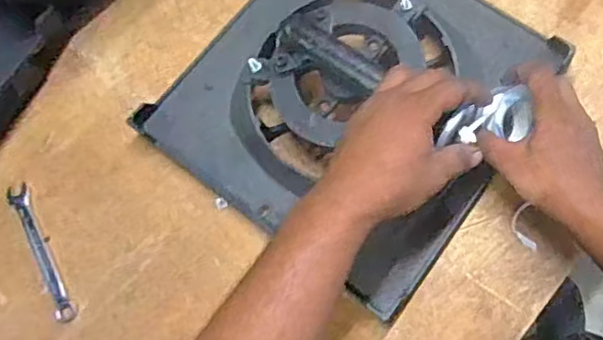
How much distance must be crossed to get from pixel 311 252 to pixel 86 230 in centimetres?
31.0

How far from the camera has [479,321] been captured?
0.53 m

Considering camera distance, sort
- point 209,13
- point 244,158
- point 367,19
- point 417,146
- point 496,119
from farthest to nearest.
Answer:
point 209,13, point 244,158, point 367,19, point 496,119, point 417,146

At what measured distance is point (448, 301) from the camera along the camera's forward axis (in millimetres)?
539

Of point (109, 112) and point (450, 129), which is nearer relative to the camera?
point (450, 129)

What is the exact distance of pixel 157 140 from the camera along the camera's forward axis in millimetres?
616

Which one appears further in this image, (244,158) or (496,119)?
(244,158)

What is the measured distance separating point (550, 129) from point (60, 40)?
0.49 metres

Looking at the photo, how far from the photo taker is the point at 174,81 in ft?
2.08

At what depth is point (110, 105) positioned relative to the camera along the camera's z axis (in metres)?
0.65

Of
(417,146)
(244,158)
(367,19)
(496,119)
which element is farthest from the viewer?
(244,158)

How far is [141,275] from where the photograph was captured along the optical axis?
60.7 centimetres

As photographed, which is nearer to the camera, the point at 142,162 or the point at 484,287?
the point at 484,287

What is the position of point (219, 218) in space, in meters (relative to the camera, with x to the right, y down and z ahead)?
(-0.070, 0.043, 0.602)

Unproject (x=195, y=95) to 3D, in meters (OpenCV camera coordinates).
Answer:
(-0.096, -0.072, 0.617)

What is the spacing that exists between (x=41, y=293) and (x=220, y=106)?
0.22m

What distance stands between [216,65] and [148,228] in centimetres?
16.3

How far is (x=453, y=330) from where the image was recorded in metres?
0.53

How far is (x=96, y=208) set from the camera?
2.080ft

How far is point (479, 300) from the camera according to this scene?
1.747 ft

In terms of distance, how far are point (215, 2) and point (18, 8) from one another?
173 millimetres

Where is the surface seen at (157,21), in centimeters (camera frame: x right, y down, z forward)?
(-14.3, -15.5, 67.2)

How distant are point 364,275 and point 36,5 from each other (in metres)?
0.40
